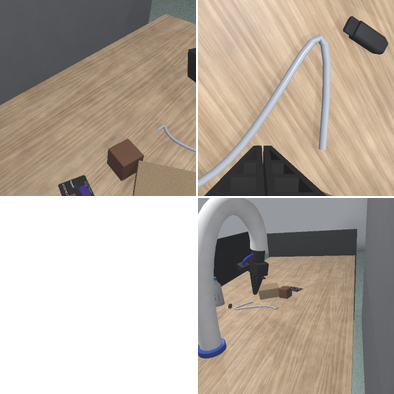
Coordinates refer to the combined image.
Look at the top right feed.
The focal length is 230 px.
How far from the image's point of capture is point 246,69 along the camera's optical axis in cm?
19.2

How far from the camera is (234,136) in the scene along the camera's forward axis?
19.3 centimetres

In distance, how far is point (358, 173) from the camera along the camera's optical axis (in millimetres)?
243

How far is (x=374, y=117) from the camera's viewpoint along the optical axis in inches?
9.58

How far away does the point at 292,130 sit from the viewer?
0.212 m

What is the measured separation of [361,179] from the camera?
245 mm

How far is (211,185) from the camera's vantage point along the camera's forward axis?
18.8cm

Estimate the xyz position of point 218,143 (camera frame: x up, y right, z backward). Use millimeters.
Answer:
(-38, -65, -188)

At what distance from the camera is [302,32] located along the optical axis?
0.208m
